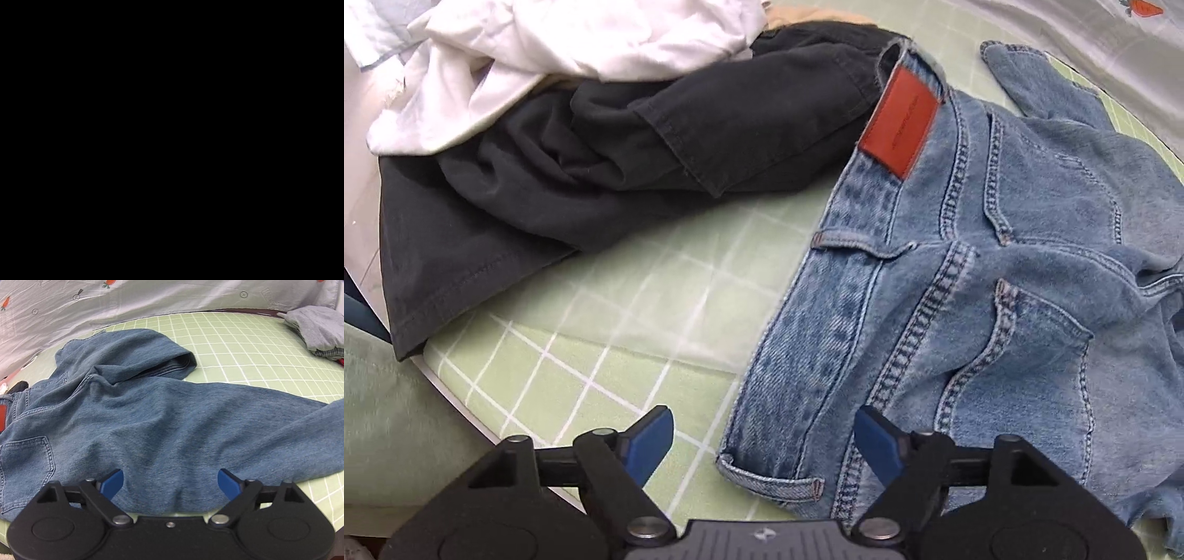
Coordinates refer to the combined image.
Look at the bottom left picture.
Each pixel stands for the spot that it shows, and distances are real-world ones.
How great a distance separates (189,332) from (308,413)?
0.342m

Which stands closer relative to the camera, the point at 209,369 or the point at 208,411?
the point at 208,411

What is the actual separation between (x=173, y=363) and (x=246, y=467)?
21.2cm

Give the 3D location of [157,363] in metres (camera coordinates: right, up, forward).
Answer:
(-0.025, 0.097, 0.278)

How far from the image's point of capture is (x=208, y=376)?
0.299 m

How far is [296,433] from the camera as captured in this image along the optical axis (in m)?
0.200

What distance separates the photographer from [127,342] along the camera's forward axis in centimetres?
31.0

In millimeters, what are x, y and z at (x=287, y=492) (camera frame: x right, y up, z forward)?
(63, -39, 69)

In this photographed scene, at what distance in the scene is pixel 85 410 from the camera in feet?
0.814

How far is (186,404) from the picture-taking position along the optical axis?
0.252 m

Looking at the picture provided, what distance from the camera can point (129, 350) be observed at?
1.025 feet

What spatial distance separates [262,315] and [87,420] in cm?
68.7

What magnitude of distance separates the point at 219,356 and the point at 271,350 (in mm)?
153

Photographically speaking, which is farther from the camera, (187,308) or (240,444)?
(187,308)

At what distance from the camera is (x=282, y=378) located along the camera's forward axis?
286mm

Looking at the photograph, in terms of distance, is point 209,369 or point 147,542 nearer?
point 147,542

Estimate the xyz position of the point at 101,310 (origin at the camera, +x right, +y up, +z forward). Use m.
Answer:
(-0.248, 0.393, 0.469)

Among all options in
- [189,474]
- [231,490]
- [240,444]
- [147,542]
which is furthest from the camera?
[240,444]

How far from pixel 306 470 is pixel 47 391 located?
498 millimetres

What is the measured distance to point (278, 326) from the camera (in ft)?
1.444

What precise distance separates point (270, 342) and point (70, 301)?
66.0cm

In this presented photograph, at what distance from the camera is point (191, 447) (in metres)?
0.207

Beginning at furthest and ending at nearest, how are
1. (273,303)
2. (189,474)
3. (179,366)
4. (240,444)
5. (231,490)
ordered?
(273,303) > (179,366) > (240,444) > (189,474) > (231,490)
